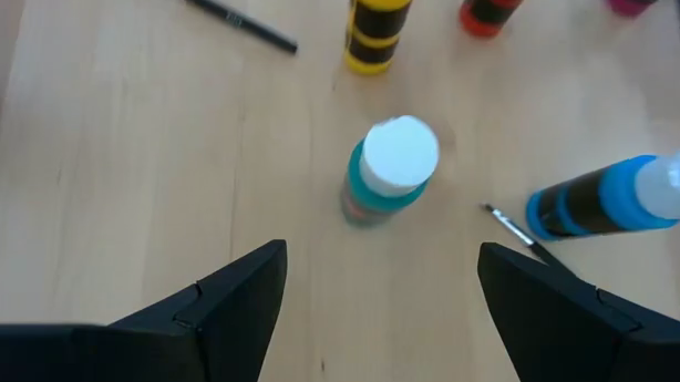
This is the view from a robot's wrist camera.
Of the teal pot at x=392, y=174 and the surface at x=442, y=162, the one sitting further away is the surface at x=442, y=162.
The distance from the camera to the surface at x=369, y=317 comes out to 20.8 centimetres.
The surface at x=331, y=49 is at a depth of 24.3 centimetres.
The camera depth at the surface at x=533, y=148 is 23.8 centimetres.
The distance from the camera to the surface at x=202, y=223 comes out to 21.4 centimetres.
